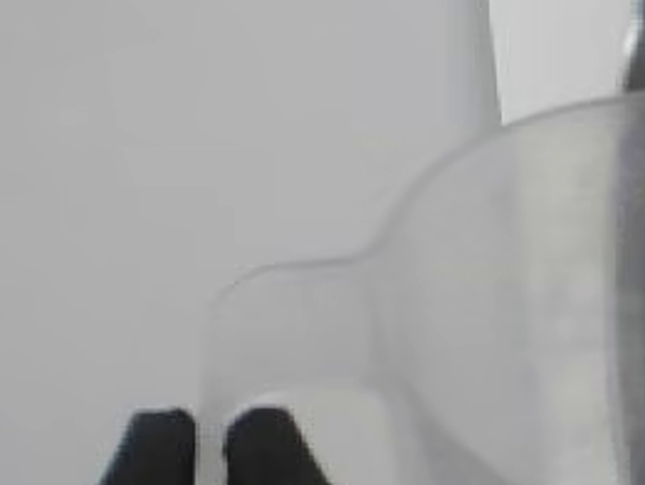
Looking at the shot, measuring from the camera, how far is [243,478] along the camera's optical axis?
0.345 feet

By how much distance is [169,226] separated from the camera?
566 mm

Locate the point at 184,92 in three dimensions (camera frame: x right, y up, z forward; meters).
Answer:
(-0.066, 0.072, 0.607)

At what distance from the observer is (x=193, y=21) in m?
0.631

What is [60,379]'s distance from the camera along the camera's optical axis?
1.680 ft

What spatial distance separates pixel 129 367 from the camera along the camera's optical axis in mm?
524

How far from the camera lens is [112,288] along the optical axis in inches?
21.32

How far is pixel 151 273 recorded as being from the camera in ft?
1.810

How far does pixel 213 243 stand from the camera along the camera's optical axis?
569 millimetres

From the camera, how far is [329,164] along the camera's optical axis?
61.3 centimetres
